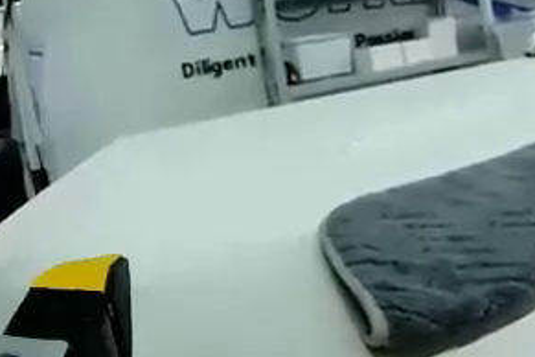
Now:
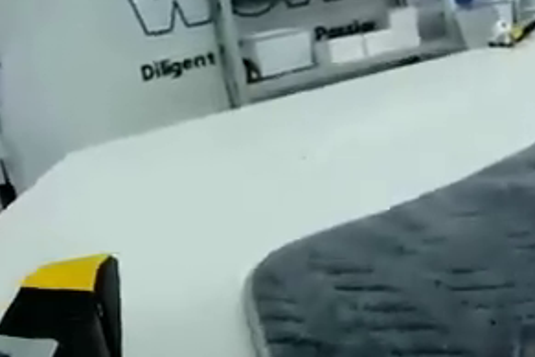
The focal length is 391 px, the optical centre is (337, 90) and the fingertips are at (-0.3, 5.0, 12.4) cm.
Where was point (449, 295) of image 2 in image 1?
[501, 229]
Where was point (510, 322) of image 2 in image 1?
out of view
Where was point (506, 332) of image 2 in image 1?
out of view
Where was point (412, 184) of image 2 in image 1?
[462, 158]
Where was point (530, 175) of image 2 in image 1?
out of view
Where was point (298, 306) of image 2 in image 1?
[372, 239]
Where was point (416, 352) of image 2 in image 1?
[478, 266]
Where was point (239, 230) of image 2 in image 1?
[283, 205]
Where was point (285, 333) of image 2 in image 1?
[364, 257]
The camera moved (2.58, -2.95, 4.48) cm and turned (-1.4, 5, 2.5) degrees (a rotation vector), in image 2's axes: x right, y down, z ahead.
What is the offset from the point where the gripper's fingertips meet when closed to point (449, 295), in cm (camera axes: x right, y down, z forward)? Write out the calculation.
Match in image 1: (501, 229)
Lens distortion: too large to triangulate
Depth by eye ≈ 17.0 cm
Right of the camera ≈ 5.6 cm
Down from the camera ≈ 10.3 cm
From the fingertips = (right, down, depth) - fingertips = (5.6, 10.3, 17.0) - (-0.3, 5.0, 12.4) = (5.9, 5.3, 4.6) cm
Is that point where the fingertips would close? no
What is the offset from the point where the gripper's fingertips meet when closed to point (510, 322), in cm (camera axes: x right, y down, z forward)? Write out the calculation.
Match in image 1: out of view, so can't triangulate
Depth by eye ≈ 13.8 cm
Right of the camera ≈ 7.6 cm
Down from the camera ≈ 10.3 cm
From the fingertips = (right, down, depth) - fingertips = (7.6, 10.3, 13.8) - (-0.3, 5.0, 12.4) = (7.9, 5.3, 1.4) cm
Is that point where the fingertips would close? no
